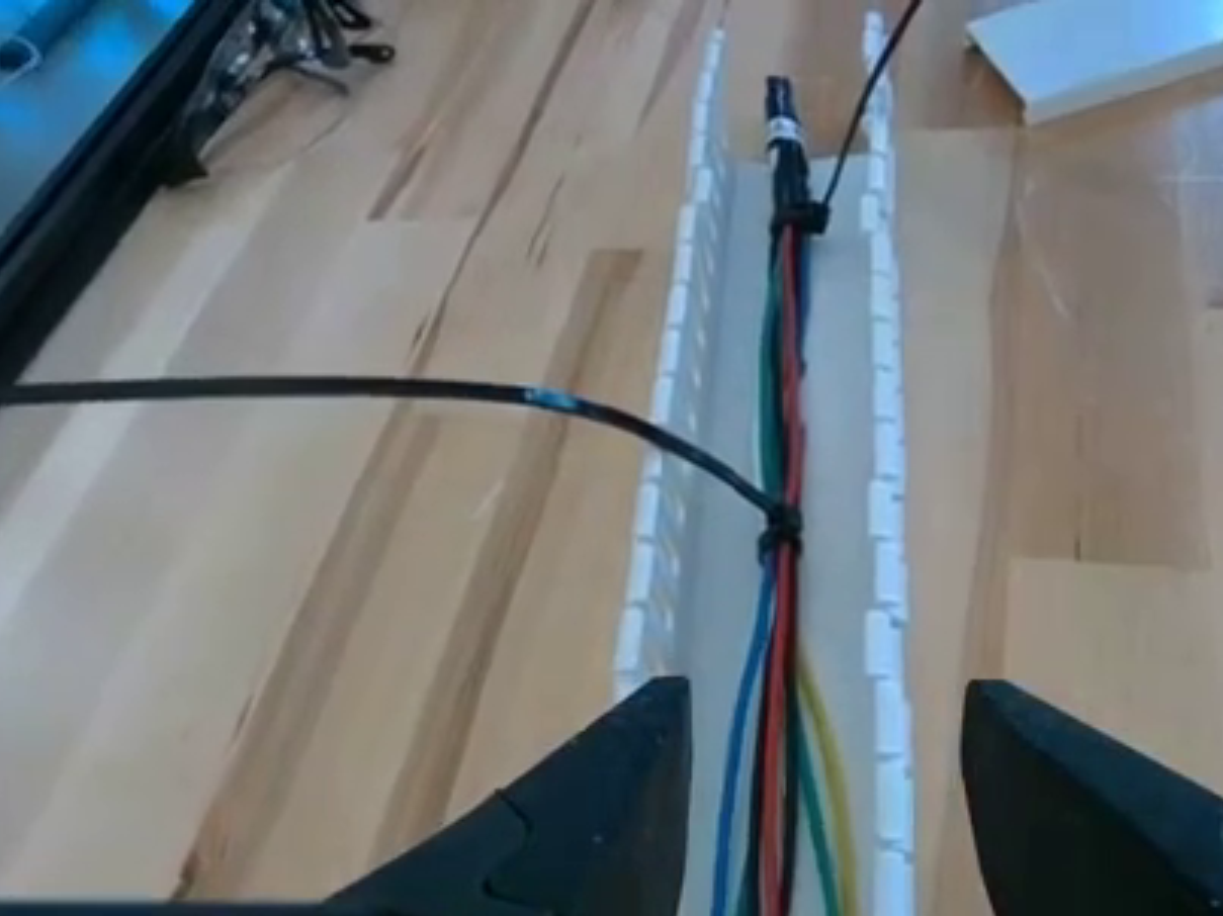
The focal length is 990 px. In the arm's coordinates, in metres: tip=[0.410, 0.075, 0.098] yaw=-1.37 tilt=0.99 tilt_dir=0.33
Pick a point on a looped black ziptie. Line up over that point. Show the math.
Looped black ziptie: pixel (784, 517)
Going straight down, the gripper lands at: (879, 896)
Offset right in the image ≈ -0.017 m
Offset up in the image ≈ 0.101 m
Image right, in the arm's axes = (cos(yaw), sin(yaw)) = (cos(-1.37), sin(-1.37)) = (0.199, -0.980)
Image up, in the arm's axes = (-sin(yaw), cos(yaw)) = (0.980, 0.199)
Move = offset right * image right + offset up * image up = -0.017 * (0.199, -0.980) + 0.101 * (0.980, 0.199) = (0.096, 0.037) m
New position = tip + move = (0.410, 0.075) + (0.096, 0.037) = (0.506, 0.112) m
Length of the move = sqrt(0.096^2 + 0.037^2) = 0.103 m
Already lined up (within 0.02 m)? 0.103 >= 0.02, so no
